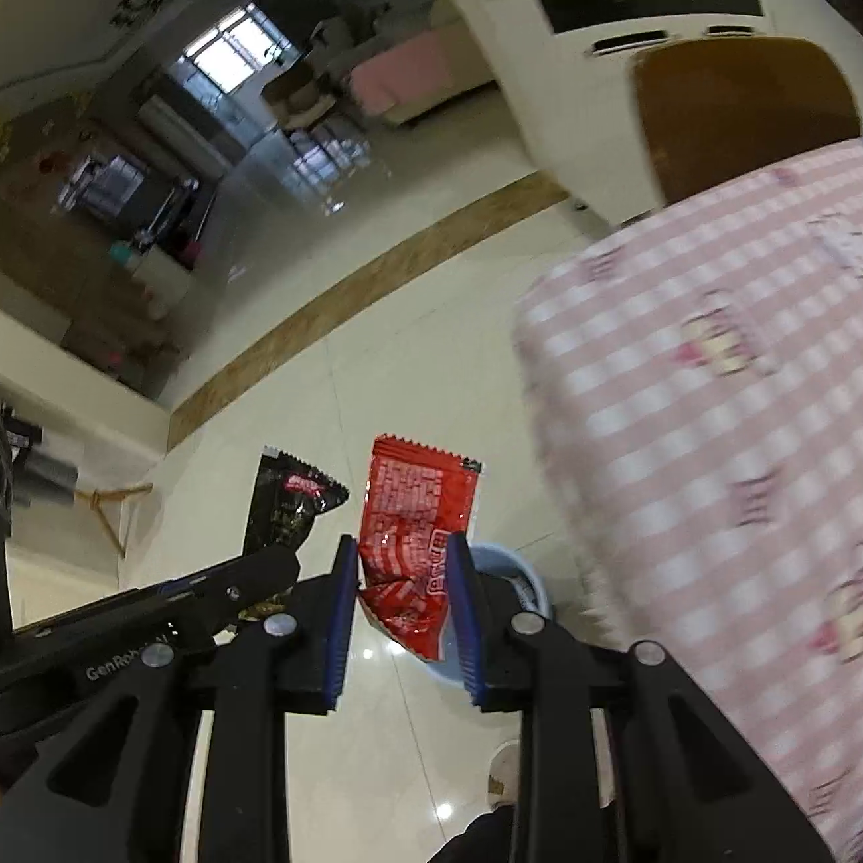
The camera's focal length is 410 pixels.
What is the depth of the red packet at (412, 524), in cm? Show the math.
Real span ~ 5.7 cm
Opposite edges: (389, 633), (429, 448)
Span in the image = sqrt((429 - 389)**2 + (633 - 448)**2) = 189 px
Depth = focal length * real span / span in the image = 410 * 5.7 / 189 = 12.4 cm
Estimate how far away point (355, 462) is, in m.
1.15
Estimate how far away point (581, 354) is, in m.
0.18
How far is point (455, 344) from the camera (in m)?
1.14
